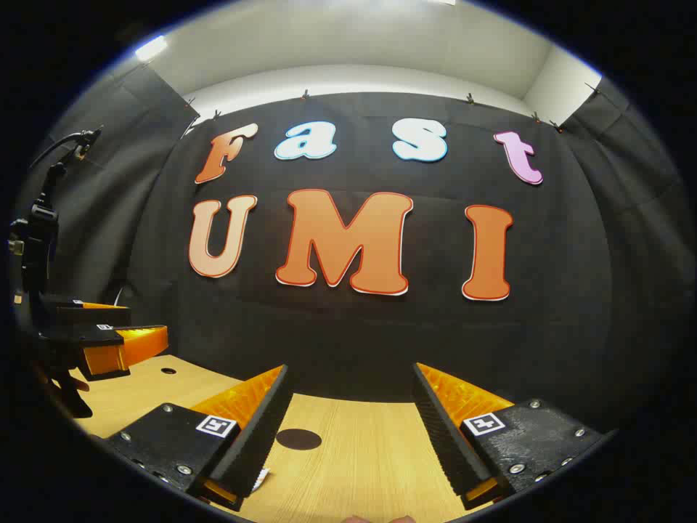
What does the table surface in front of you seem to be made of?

It seems to be made of light-coloured wood or a wood-look laminate.

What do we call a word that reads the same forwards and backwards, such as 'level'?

It is called a palindrome.

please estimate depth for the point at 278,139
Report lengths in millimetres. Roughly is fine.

726 millimetres from the camera.

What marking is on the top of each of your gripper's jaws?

Each jaw has a small square black-and-white marker on it.

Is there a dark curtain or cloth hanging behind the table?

Yes, a black one.

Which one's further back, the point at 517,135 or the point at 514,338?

The point at 517,135 is farther.

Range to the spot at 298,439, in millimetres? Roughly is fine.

Roughly 321 millimetres from the viewpoint.

